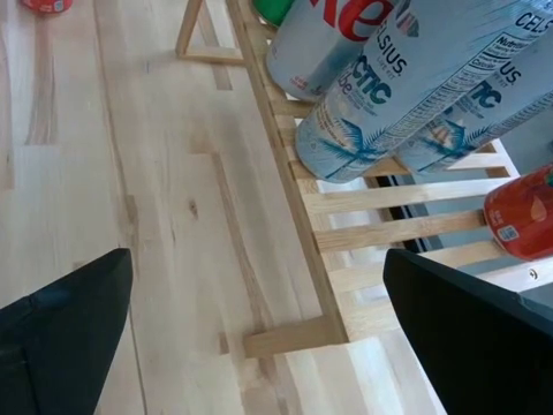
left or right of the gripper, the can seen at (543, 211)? right
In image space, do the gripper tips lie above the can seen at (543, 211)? no
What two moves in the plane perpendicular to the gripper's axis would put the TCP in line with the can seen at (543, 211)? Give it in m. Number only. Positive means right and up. (0.209, -0.041)
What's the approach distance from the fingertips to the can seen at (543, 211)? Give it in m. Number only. 0.147
